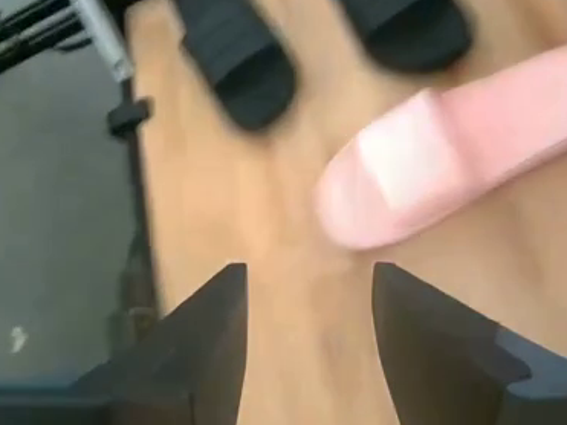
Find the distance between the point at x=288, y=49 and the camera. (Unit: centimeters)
49.9 cm.
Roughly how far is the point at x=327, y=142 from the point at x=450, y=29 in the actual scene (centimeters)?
14.9 cm.
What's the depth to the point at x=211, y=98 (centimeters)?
54.2 cm.
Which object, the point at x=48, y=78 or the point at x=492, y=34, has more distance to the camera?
The point at x=48, y=78.
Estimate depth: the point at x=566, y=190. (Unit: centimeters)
39.4 cm.
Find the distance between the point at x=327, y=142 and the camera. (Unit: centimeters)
47.8 cm.
